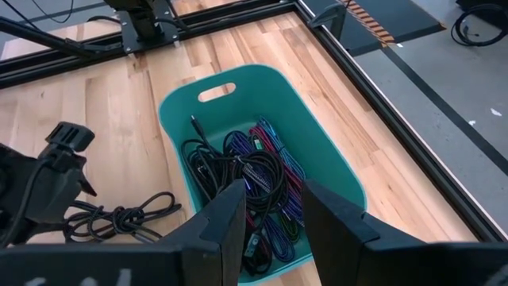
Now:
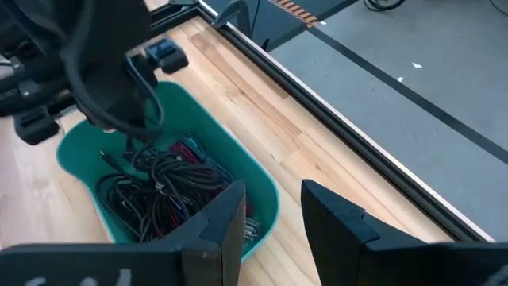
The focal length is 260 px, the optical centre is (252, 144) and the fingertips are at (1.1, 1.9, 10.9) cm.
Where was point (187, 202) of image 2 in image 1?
[259, 183]
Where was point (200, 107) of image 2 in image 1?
[296, 99]
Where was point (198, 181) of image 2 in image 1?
[272, 169]
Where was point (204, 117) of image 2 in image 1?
[296, 109]
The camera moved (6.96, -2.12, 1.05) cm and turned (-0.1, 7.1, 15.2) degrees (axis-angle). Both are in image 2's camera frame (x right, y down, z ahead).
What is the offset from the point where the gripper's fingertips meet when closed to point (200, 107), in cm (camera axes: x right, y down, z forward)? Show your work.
Same point in image 1: (296, 99)
Lens distortion: small
Corrected for the turn = (296, 99) rotated by (0.1, -7.1, -15.2) degrees = (251, 93)
Disparity in x = 251 - 200 = 51 px
Pixels from centre = 251 - 252 = -1 px
Depth = (focal length × move right - pixels from centre × move ahead) / disparity = (260 × 6.96 - (-1) × 1.05) / 51 = (1809.6 - (-1.05)) / 51 = 1810.65 / 51 = 35.5 cm
Right of the camera = (x - centre x) × depth / focal length = (200 - 252) × 35.5 / 260 = -7.1 cm
Down from the camera = (y - centre y) × depth / focal length = (107 - 144) × 35.5 / 260 = -5.1 cm
Offset = (right, down, depth) - fingertips = (-7.1, -5.1, 35.5) - (1.1, 1.9, 10.9) = (-8.2, -7.0, 24.6) cm
Is that point where the fingertips would close? no
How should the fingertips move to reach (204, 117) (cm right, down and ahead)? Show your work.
Same point in image 1: (296, 109)
Lens distortion: small
Corrected for the turn = (296, 109) rotated by (0.1, -7.1, -15.2) degrees = (253, 103)
Disparity in x = 253 - 204 = 49 px
Pixels from centre = 253 - 252 = 1 px
Depth = (focal length × move right - pixels from centre × move ahead) / disparity = (260 × 6.96 - 1 × 1.05) / 49 = (1809.6 - 1.05) / 49 = 1808.55 / 49 = 36.9 cm
Right of the camera = (x - centre x) × depth / focal length = (204 - 252) × 36.9 / 260 = -6.8 cm
Down from the camera = (y - centre y) × depth / focal length = (117 - 144) × 36.9 / 260 = -3.8 cm
Offset = (right, down, depth) - fingertips = (-6.8, -3.8, 36.9) - (1.1, 1.9, 10.9) = (-7.9, -5.7, 26.0) cm
Is that point where the fingertips would close? no
